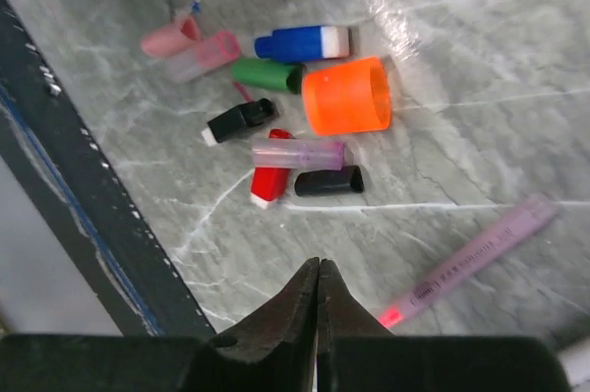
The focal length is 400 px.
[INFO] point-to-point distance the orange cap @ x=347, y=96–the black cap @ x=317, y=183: 4.3 cm
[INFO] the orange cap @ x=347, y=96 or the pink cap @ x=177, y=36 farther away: the pink cap
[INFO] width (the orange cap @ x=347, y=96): 3.4 cm
